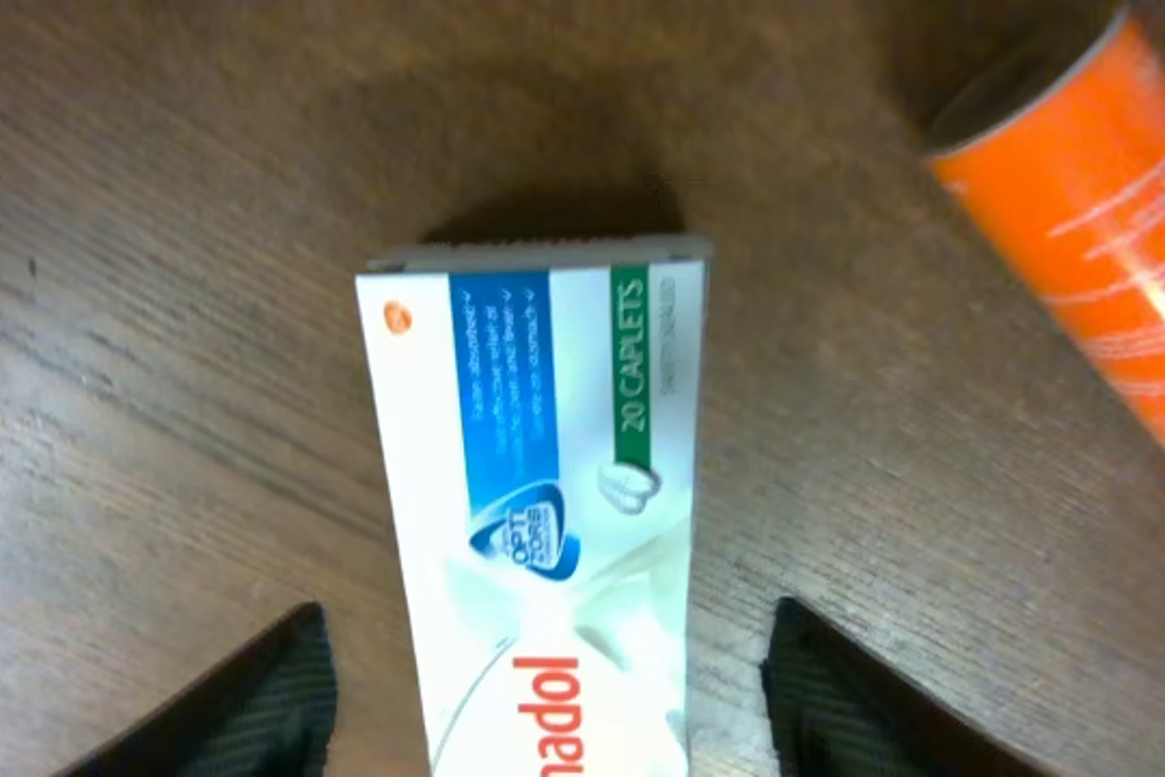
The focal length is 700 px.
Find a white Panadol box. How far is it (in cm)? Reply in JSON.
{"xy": [533, 337], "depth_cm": 10.0}
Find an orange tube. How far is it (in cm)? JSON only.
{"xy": [1084, 162], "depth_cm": 9.2}
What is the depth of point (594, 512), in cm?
11.1
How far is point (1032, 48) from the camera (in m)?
0.110
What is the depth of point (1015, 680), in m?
0.154
